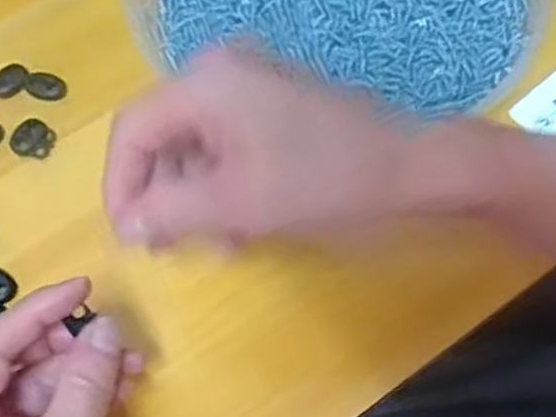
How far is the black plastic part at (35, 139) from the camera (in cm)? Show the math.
Edge pixels: (9, 139), (56, 139)
Actual size ~ 2.6 cm
Apparent size = 56 - 9 = 47 px
Focal length ~ 770 px
Distance = focal length * actual size / apparent size = 770 * 2.6 / 47 = 42.6 cm
